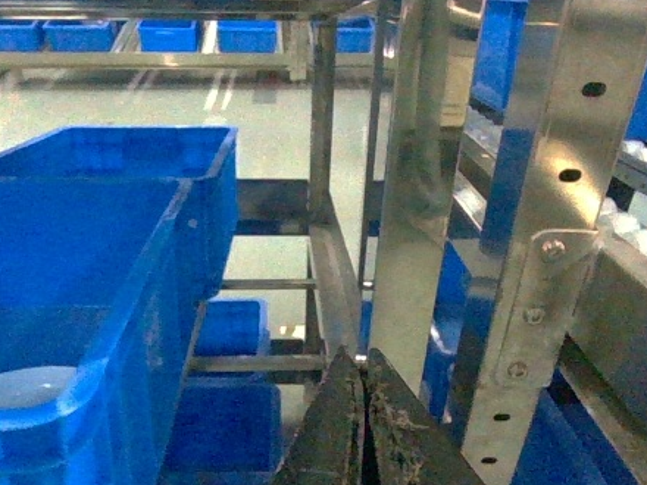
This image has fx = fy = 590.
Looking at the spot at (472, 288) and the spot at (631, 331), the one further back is the spot at (472, 288).
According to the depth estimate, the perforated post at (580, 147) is 327mm from the camera.
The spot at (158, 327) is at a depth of 457mm.
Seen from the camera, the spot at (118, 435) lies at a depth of 343mm.
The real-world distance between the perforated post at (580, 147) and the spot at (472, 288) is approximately 130mm.
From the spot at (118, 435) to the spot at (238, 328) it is 909mm.
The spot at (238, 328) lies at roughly 1248mm from the camera.
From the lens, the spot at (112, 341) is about 327mm away.
